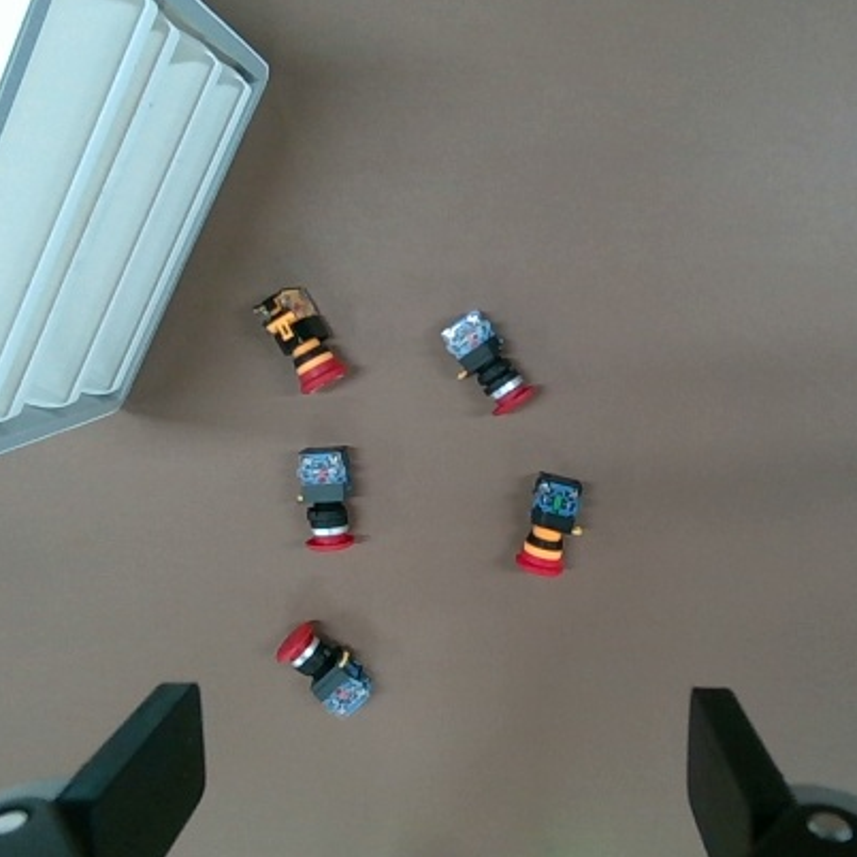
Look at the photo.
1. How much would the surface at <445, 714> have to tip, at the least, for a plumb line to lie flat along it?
90 degrees
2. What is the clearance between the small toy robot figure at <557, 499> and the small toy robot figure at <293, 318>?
16.4 centimetres
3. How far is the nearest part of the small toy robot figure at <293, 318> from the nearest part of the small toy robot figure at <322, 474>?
4.3 centimetres
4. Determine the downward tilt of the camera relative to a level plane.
79 degrees
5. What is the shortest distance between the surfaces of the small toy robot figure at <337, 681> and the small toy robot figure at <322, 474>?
6.7 centimetres
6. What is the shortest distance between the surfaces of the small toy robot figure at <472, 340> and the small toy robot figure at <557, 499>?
5.4 centimetres
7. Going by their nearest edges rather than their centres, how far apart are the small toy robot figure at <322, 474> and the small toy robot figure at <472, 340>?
11.0 centimetres
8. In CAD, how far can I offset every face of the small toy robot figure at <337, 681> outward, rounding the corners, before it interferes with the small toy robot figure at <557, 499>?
15.6 centimetres
